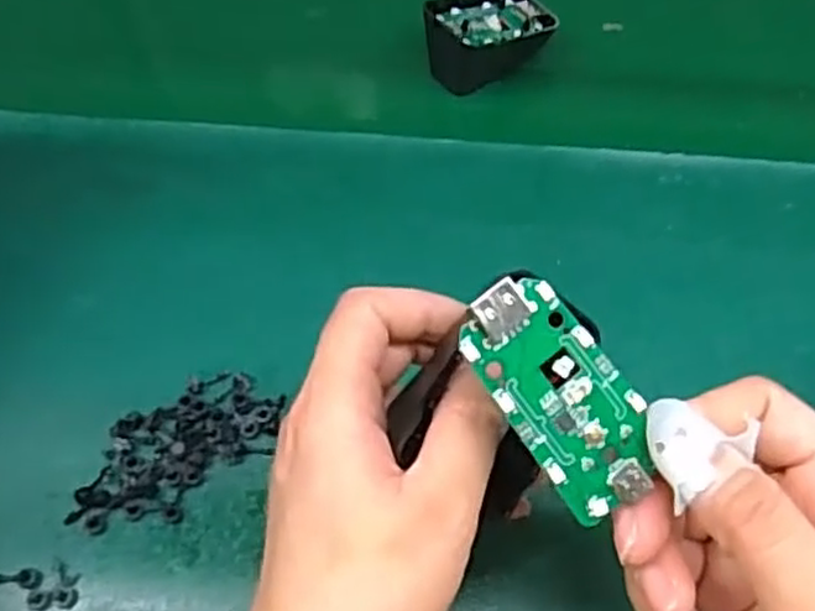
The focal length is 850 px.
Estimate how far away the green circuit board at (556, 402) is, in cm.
21.8
